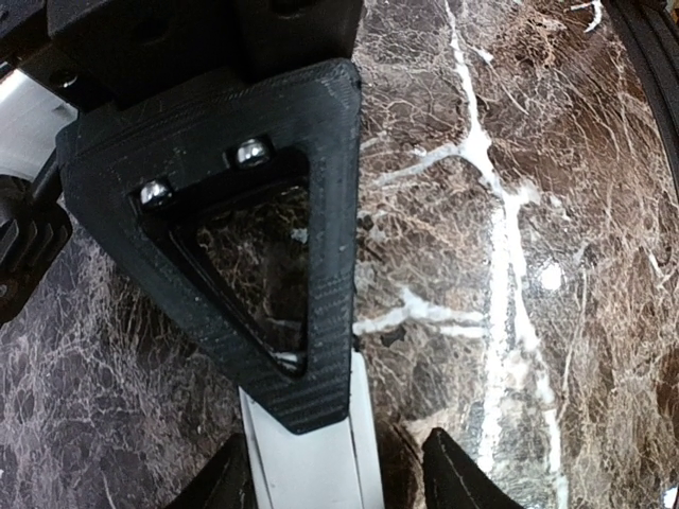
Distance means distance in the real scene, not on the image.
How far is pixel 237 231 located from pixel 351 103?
3.06 inches

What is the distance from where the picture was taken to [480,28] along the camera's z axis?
150 mm

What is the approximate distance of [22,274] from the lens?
87 millimetres

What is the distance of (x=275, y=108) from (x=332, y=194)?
19 mm

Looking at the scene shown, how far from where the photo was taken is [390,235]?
4.88 inches

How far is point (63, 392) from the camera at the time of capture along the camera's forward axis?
0.12 meters

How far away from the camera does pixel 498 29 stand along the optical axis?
0.492 ft

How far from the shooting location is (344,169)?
6.7 cm

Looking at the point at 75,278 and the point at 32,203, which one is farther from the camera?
the point at 75,278

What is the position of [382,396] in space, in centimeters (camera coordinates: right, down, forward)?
(1.7, 4.5, 11.0)

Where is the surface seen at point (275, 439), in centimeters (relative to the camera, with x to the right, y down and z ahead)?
(-1.5, 4.8, 8.7)

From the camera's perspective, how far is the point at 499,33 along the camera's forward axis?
149 mm

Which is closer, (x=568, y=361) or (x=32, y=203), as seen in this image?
(x=32, y=203)

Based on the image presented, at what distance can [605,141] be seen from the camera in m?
0.13

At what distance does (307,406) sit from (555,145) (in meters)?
0.14

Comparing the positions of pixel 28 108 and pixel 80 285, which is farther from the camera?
pixel 80 285

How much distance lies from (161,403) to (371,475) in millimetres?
77
